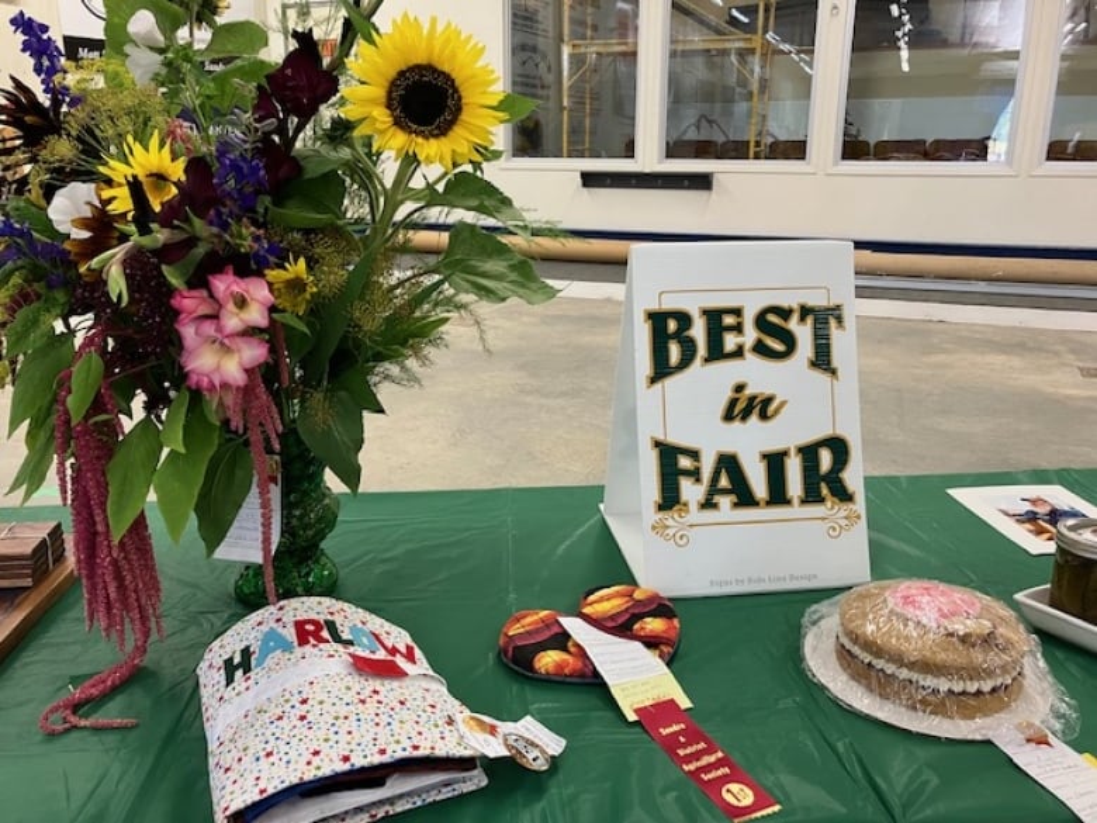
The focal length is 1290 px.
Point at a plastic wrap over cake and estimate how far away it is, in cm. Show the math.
Pixel: (933, 659)
Edges: (803, 625), (1070, 701)
Apparent span = sqrt((1070 - 803)^2 + (701 - 625)^2) = 278 px
Physical span ≈ 23.2 cm
Depth = focal length * physical span / apparent span = 1290 * 23.2 / 278 = 107.7 cm
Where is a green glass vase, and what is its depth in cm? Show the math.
Pixel: (297, 531)
Edges: (286, 597), (300, 435)
Apparent span = sqrt((300 - 286)^2 + (597 - 435)^2) = 163 px
Physical span ≈ 15.1 cm
Depth = focal length * physical span / apparent span = 1290 * 15.1 / 163 = 119.5 cm
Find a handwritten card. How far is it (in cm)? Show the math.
Pixel: (627, 668)
Edges: (559, 618), (689, 708)
Apparent span = sqrt((689 - 559)^2 + (708 - 618)^2) = 158 px
Physical span ≈ 13.7 cm
Depth = focal length * physical span / apparent span = 1290 * 13.7 / 158 = 111.9 cm
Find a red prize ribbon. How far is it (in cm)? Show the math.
Pixel: (706, 763)
Edges: (640, 706), (764, 816)
Apparent span = sqrt((764 - 640)^2 + (816 - 706)^2) = 166 px
Physical span ≈ 13.1 cm
Depth = focal length * physical span / apparent span = 1290 * 13.1 / 166 = 101.8 cm
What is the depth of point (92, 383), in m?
0.968
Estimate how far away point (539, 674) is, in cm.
110.9
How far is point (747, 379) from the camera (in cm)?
129.0
